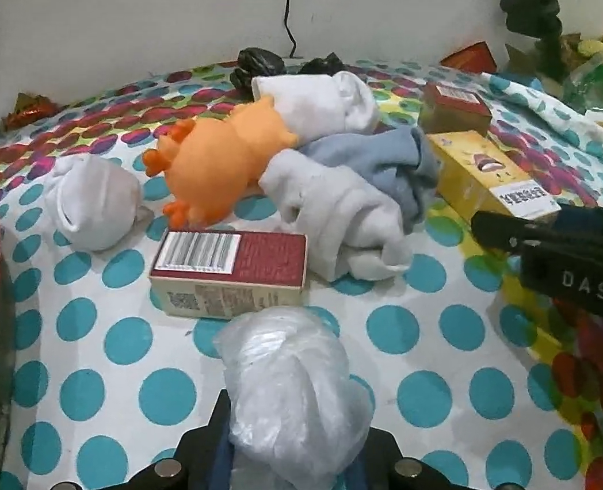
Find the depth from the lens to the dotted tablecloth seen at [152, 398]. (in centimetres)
12.0 centimetres
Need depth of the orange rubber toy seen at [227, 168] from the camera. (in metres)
0.167 metres
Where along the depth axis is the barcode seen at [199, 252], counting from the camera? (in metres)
0.134 metres
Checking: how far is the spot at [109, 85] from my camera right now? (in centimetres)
34.0 centimetres
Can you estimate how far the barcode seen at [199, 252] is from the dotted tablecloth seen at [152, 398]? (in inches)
2.4 inches
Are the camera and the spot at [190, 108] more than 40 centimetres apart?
No
